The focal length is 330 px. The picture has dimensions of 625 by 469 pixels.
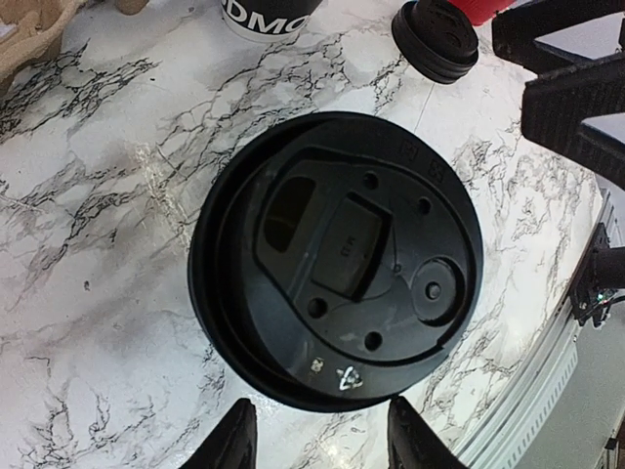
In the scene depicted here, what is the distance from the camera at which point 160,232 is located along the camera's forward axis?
0.171m

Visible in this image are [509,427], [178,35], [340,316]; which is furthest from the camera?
[509,427]

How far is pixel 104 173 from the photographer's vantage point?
0.159 metres

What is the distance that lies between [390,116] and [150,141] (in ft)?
0.578

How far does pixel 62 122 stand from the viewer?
0.491 feet

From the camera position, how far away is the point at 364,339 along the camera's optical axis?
7.7 centimetres

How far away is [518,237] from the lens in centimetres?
29.8

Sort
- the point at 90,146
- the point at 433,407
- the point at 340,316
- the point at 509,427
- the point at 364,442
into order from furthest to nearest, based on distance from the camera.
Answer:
the point at 509,427 > the point at 433,407 > the point at 364,442 > the point at 90,146 > the point at 340,316

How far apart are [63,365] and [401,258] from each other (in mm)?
186

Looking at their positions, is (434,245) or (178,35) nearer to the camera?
(434,245)

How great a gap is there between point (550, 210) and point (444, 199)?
0.352 m

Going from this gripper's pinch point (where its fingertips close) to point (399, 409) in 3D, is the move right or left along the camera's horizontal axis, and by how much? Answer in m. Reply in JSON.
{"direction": "right", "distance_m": 0.022}

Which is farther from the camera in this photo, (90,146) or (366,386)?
(90,146)

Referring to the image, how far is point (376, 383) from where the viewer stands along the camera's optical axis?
0.249ft

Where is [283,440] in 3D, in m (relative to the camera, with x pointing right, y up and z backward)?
(-0.022, -0.127, -0.184)

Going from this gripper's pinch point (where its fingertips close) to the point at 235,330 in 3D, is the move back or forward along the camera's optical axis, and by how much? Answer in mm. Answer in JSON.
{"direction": "back", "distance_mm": 18}

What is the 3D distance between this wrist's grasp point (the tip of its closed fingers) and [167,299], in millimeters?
115

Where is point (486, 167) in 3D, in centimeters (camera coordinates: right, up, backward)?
(16.4, 7.1, -28.7)

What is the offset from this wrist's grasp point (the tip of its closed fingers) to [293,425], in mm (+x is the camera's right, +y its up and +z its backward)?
(-17, -64, -95)

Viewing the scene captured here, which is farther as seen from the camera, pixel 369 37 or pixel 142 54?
pixel 369 37

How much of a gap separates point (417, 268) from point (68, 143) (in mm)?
197

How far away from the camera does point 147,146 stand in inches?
6.75

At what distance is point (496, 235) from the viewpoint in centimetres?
28.2

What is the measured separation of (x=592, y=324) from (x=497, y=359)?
0.276 meters

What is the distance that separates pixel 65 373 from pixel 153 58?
0.660ft

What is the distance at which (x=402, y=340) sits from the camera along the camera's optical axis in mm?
80

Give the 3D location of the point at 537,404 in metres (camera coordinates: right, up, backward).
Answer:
(0.261, -0.194, -0.300)
